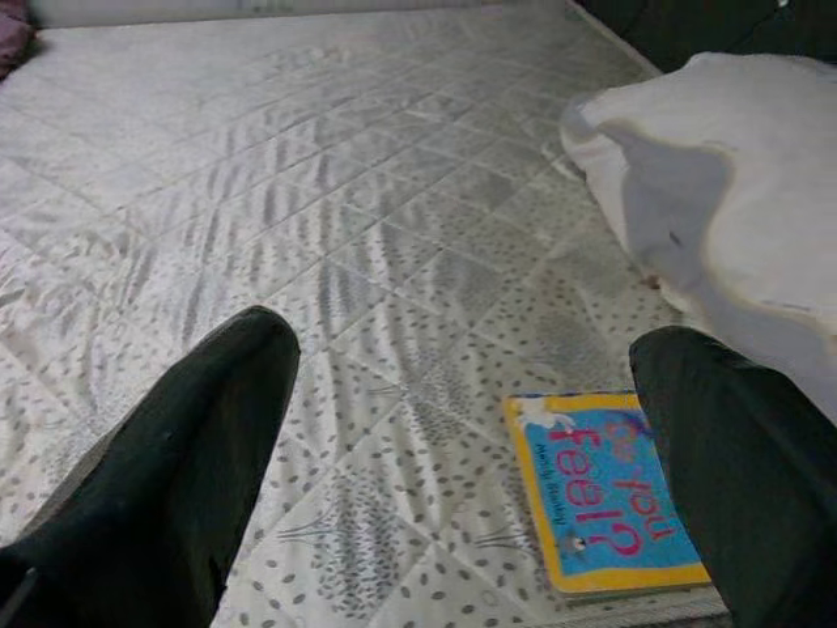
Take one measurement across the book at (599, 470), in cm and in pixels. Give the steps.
True span ~ 16.3 cm
Edges: (579, 395), (633, 592)
Span in pixels = sqrt((633 - 579)**2 + (592 - 395)**2) = 204 px
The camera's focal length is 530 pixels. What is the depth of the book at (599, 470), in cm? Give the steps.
Depth = focal length * true span / span in pixels = 530 * 16.3 / 204 = 42.3 cm
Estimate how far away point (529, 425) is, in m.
0.459
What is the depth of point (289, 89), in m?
0.974
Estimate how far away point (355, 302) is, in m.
0.572
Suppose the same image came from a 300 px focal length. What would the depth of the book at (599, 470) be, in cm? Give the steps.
Depth = focal length * true span / span in pixels = 300 * 16.3 / 204 = 24.0 cm
